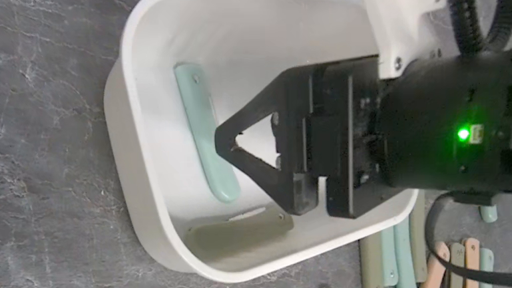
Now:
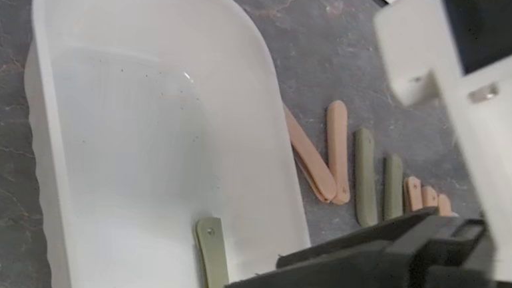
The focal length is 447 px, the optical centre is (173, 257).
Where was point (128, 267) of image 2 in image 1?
[176, 161]
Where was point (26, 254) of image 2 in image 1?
[89, 142]
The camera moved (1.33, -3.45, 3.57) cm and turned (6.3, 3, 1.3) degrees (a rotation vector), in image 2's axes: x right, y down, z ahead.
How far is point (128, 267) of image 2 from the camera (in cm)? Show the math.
Match in image 1: (176, 161)
Lens distortion: small, but non-square pixels can throw off triangulation
Depth: about 28.9 cm
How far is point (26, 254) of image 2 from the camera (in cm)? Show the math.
Match in image 1: (89, 142)
Lens distortion: small, but non-square pixels can throw off triangulation
Depth: about 25.6 cm
